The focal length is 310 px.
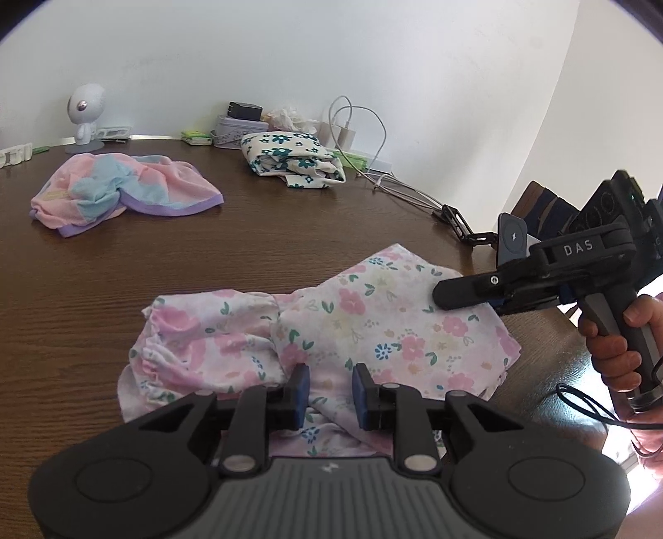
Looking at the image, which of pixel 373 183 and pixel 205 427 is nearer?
pixel 205 427

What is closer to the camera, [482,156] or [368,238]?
[368,238]

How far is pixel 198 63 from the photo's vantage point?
1.472 ft

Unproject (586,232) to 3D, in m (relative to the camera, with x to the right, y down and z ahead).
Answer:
(0.149, -0.039, 0.130)

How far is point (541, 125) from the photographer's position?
3.069 ft

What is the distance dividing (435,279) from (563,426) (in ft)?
0.651

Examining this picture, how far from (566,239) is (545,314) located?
320mm

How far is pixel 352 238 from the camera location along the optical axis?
356 millimetres

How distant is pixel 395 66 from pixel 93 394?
86.8 centimetres

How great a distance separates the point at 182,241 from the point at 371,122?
658 millimetres

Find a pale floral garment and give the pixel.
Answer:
(373, 328)

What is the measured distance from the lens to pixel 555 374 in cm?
26.9

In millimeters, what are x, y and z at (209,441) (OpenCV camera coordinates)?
(-35, 41, 77)

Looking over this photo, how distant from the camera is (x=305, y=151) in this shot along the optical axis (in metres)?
0.442

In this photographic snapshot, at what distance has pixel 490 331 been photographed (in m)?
0.177

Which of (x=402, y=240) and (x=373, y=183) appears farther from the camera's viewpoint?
(x=373, y=183)

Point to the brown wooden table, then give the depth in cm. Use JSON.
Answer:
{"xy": [269, 236], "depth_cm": 30.2}

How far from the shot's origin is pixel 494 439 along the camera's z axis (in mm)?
63

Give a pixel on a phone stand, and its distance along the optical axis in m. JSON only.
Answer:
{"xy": [512, 243], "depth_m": 0.385}

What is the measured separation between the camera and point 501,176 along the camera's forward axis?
1052 mm
